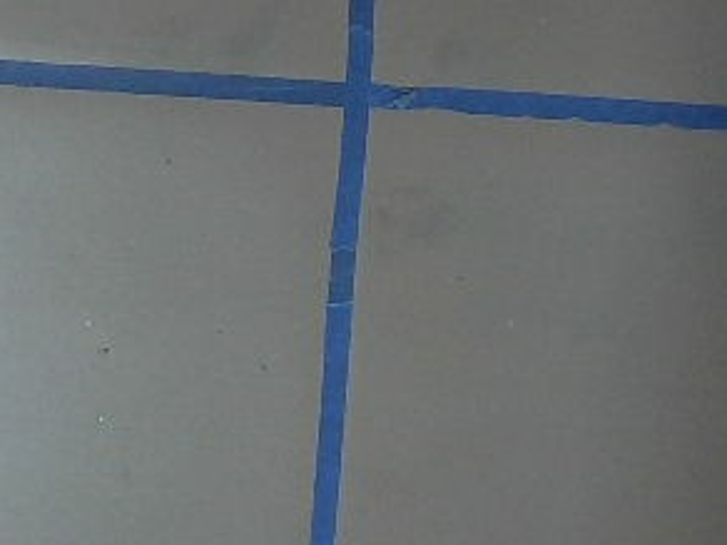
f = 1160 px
From the viewpoint of this shot, is the point at (x=225, y=95) under 23 in away? Reply YES or NO.
YES
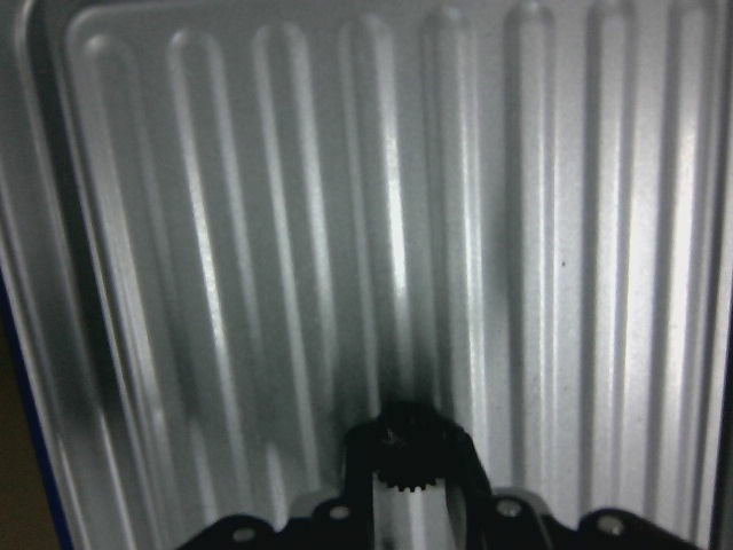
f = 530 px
From the viewpoint of this shot, is the point at (x=244, y=80) under 2.2 in away? Reply YES or NO.
NO
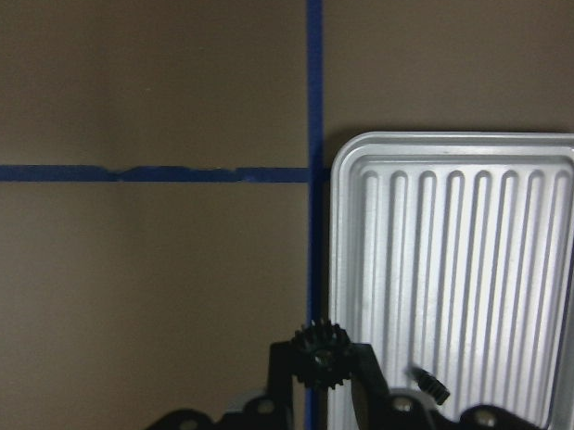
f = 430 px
From the viewpoint of this shot, is the point at (x=556, y=215) under 8.4 in away? Reply YES or NO.
NO
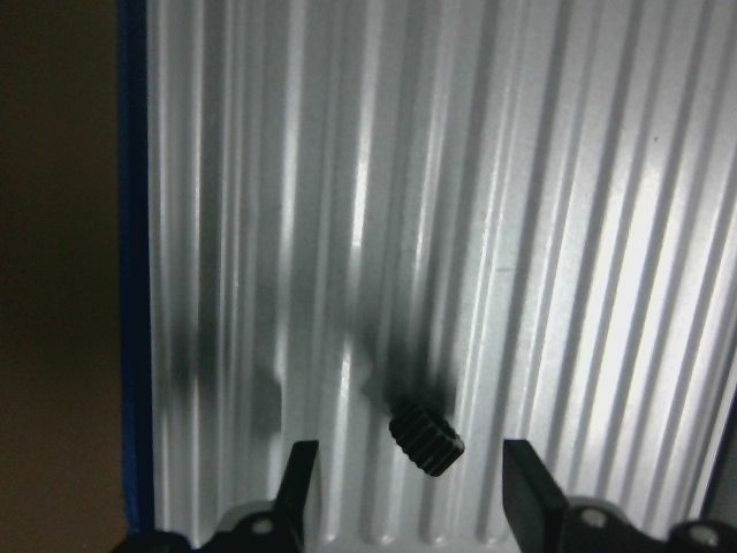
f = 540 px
From the viewpoint of this shot, is the point at (x=362, y=198) under 10 in away? Reply YES or NO.
YES
